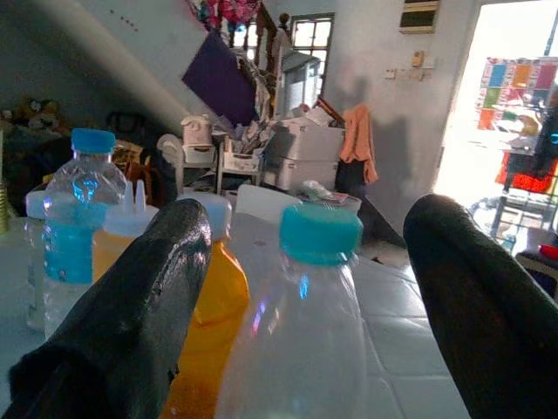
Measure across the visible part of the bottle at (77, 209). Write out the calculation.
Actual size ≈ 15.1 cm
Opposite edges: (44, 302), (106, 132)
Apparent size = sqrt((106 - 44)^2 + (302 - 132)^2) = 181 px
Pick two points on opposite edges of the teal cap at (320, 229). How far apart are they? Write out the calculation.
Actual size ≈ 2.1 cm
Opposite edges: (314, 263), (325, 207)
Apparent size = sqrt((325 - 314)^2 + (263 - 207)^2) = 57 px
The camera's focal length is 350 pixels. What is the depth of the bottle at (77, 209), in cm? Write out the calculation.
Distance = focal length * actual size / apparent size = 350 * 15.1 / 181 = 29.2 cm
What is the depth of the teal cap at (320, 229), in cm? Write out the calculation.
Distance = focal length * actual size / apparent size = 350 * 2.1 / 57 = 12.9 cm
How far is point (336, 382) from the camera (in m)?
0.119
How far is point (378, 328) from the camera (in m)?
0.451
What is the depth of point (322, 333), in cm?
12.2
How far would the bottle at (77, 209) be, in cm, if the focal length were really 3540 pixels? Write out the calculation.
Distance = focal length * actual size / apparent size = 3540 * 15.1 / 181 = 295.3 cm
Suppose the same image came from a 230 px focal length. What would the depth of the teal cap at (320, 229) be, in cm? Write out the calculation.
Distance = focal length * actual size / apparent size = 230 * 2.1 / 57 = 8.5 cm
